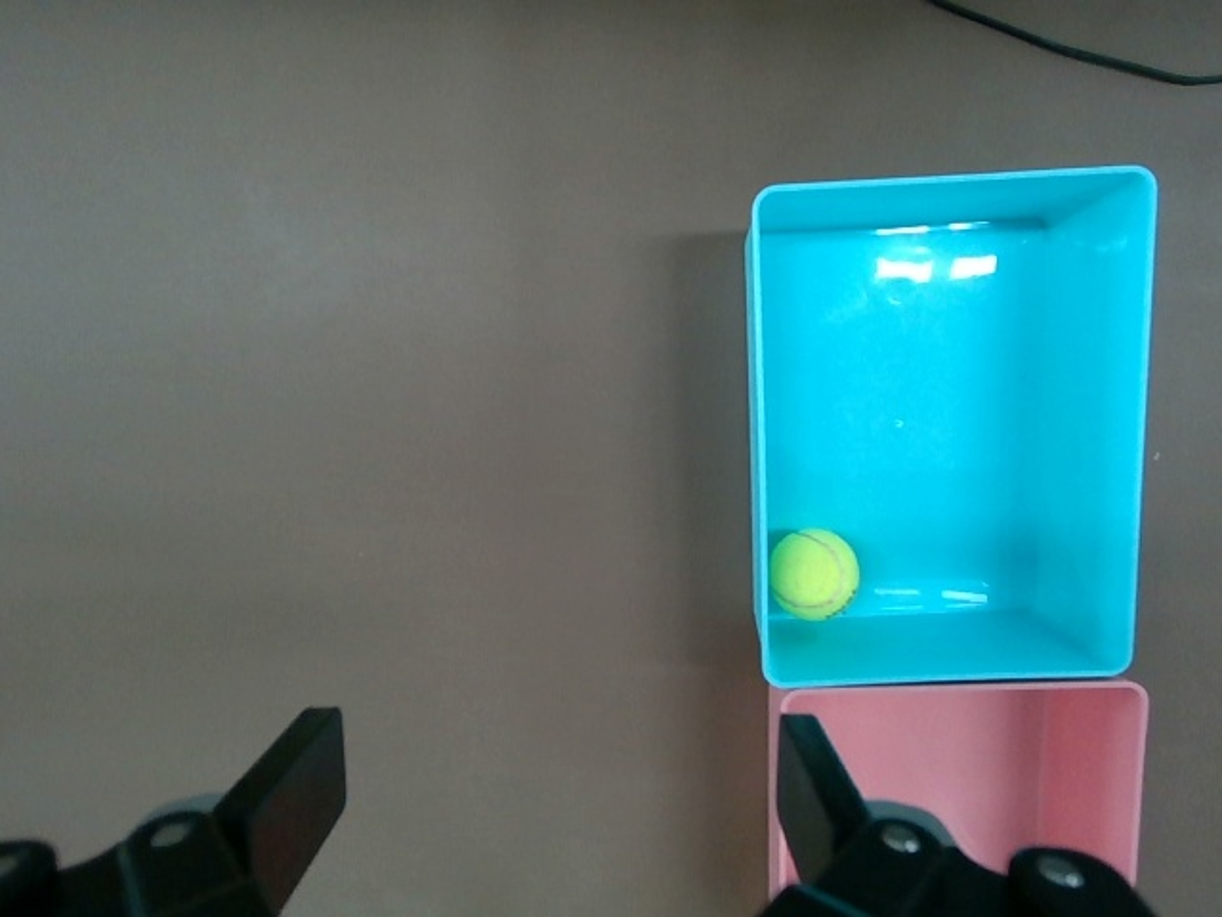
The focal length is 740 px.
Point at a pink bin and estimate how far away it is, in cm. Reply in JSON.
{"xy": [1070, 746], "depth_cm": 55.4}
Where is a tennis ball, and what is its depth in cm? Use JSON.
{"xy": [816, 574], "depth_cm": 51.6}
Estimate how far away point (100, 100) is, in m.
0.55
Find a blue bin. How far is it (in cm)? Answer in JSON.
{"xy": [1127, 421], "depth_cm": 46.1}
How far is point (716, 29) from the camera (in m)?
0.53
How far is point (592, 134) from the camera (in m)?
0.54
